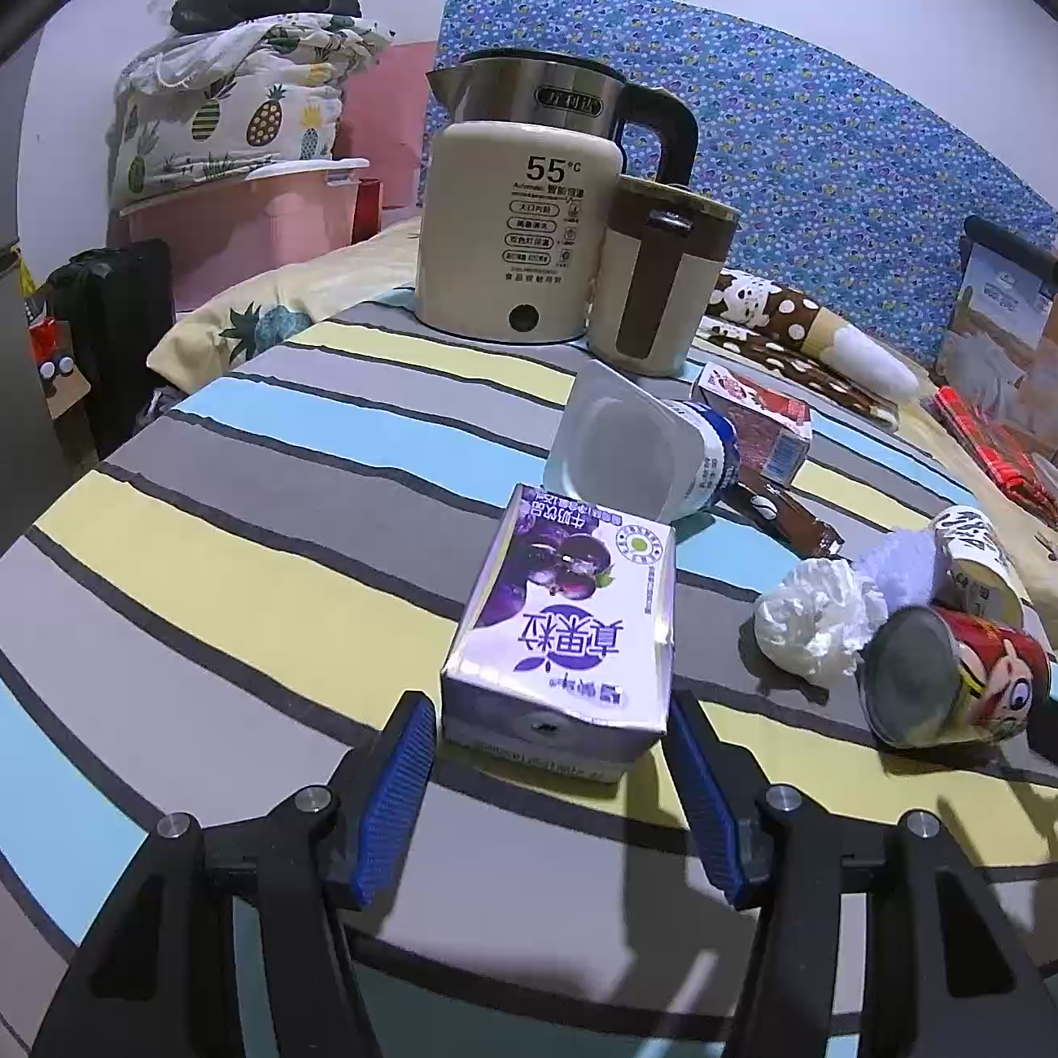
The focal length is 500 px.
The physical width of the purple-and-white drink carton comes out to 1.9 inches.
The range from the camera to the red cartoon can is 5.0 inches.
